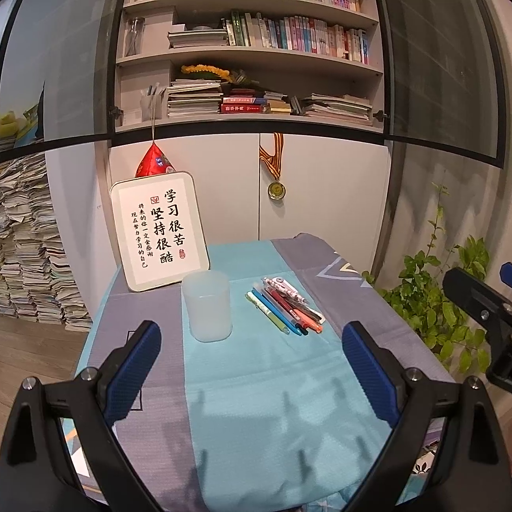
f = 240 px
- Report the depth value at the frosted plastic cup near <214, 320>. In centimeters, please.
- approximately 34.6 centimeters
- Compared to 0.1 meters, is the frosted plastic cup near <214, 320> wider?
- nope
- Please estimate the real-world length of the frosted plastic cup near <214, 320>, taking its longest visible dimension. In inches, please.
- approximately 4.4 inches
